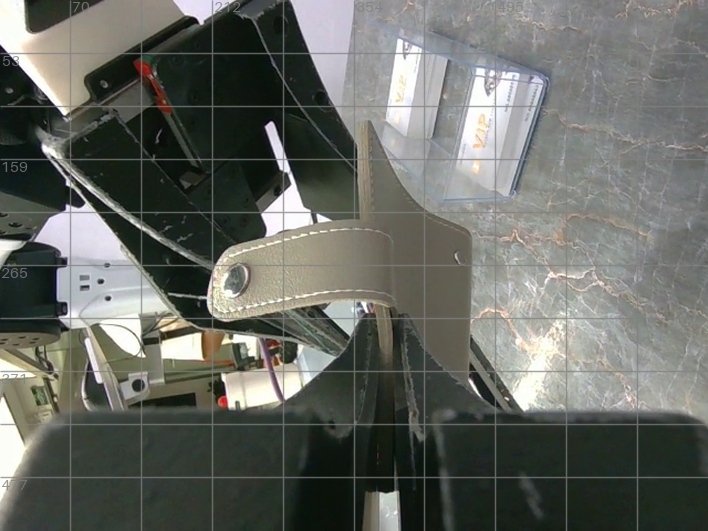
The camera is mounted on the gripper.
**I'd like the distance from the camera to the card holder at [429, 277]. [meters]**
It's about 0.15 m away.

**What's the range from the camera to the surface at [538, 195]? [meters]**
0.33 m.

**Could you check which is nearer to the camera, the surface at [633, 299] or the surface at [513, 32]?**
Pretty sure it's the surface at [633, 299].

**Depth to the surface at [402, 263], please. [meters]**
Depth: 0.14 m.

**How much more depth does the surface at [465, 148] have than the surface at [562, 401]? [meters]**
Just about 0.07 m.

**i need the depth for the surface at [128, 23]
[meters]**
The surface at [128, 23] sits about 0.17 m away.

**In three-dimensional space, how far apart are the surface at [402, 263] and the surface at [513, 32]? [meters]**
Just about 0.28 m.

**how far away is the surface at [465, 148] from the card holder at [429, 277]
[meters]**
Roughly 0.26 m in a straight line.

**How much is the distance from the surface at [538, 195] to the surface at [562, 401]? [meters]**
Around 0.14 m.

